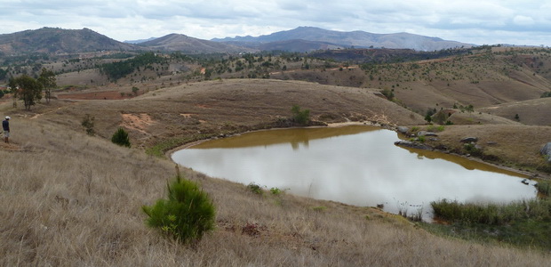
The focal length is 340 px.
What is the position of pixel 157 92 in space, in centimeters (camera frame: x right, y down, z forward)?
(-1539, -540, 4488)

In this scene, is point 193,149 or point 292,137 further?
point 292,137

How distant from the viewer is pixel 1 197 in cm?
432

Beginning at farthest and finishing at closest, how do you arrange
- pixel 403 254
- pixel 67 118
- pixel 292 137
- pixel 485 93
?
pixel 485 93 > pixel 292 137 > pixel 67 118 > pixel 403 254

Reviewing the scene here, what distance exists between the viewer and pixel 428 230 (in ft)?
40.1

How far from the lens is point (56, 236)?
11.3 feet

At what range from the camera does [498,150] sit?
25344 millimetres

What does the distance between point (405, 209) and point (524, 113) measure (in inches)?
1720

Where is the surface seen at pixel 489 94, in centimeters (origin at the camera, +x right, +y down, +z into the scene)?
(4218, -763, 6775)

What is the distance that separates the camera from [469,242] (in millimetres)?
7754

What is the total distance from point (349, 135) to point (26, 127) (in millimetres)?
26211

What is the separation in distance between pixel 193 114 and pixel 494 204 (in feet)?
90.1

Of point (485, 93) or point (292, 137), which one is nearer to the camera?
point (292, 137)

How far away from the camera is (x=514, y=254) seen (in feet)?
19.5

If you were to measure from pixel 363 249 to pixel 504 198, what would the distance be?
16.2 m

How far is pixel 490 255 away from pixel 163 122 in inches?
1189

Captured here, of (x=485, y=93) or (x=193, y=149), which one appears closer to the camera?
(x=193, y=149)

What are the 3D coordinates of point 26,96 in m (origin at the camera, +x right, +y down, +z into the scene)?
(-19.12, -2.83, 26.33)

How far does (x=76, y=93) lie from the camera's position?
4838 centimetres

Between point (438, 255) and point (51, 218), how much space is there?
537cm

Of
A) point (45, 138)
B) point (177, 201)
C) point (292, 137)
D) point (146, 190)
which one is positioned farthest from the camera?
point (292, 137)

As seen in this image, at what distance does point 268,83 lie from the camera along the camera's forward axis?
156 ft

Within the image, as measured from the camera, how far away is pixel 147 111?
33438 millimetres
